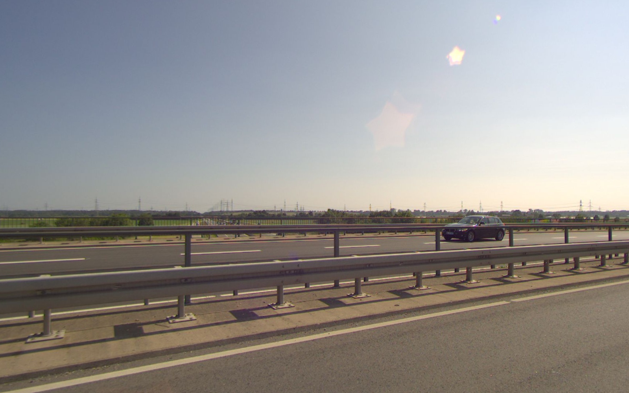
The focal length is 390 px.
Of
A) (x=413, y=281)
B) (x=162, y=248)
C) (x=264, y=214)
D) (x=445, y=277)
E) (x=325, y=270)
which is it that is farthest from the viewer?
(x=264, y=214)

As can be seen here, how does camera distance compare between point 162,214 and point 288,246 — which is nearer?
point 288,246

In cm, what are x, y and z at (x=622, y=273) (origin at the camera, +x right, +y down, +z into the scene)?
(725, 174, 871)

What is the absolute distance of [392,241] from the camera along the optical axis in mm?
19181

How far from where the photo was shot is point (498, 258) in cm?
726

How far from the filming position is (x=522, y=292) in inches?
260

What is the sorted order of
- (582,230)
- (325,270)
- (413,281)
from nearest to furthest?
(325,270)
(413,281)
(582,230)

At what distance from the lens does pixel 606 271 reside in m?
8.61

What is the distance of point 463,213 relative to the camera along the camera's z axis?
2818 cm

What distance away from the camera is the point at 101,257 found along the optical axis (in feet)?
40.8

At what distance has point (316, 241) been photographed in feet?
60.3

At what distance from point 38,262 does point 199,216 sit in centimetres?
891

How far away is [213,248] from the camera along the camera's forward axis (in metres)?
15.1

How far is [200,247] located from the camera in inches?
604

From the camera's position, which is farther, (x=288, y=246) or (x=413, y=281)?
(x=288, y=246)

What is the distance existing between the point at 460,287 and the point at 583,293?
7.30 ft

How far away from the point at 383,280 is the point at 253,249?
873 centimetres

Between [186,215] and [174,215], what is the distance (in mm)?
593

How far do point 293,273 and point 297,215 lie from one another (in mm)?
17656

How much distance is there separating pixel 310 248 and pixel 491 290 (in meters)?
9.67

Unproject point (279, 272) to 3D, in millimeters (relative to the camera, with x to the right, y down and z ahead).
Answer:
(-458, 970, 5118)

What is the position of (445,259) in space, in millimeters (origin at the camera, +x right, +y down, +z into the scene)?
(2291, 1064, 6605)

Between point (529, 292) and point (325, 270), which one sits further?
point (529, 292)
